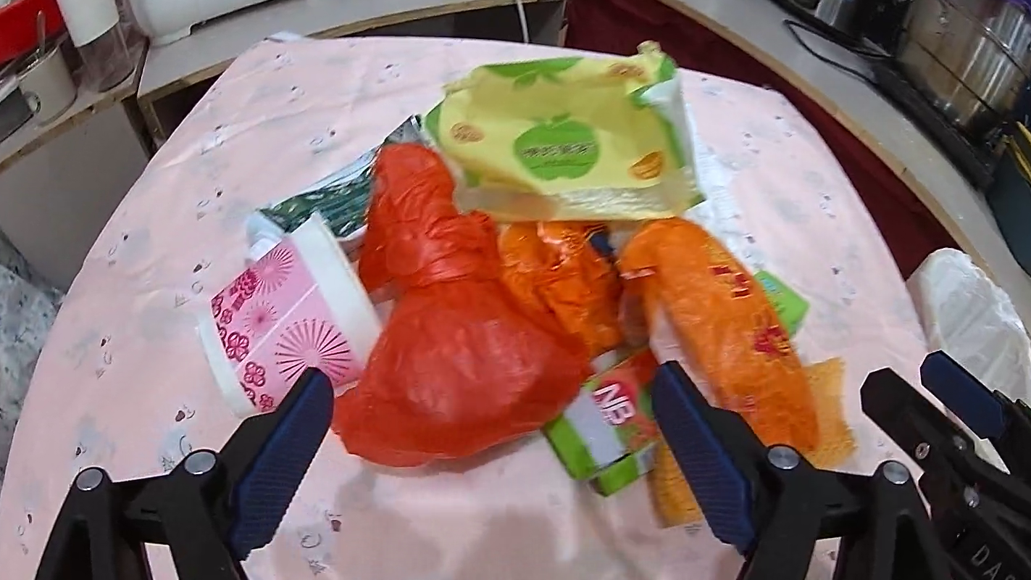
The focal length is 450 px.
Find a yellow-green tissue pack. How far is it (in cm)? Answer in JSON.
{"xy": [558, 137], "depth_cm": 23.9}
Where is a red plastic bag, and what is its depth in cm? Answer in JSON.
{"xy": [465, 373], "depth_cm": 15.4}
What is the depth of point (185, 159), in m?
0.31
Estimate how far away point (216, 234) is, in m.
0.27
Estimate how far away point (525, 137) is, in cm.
24.1
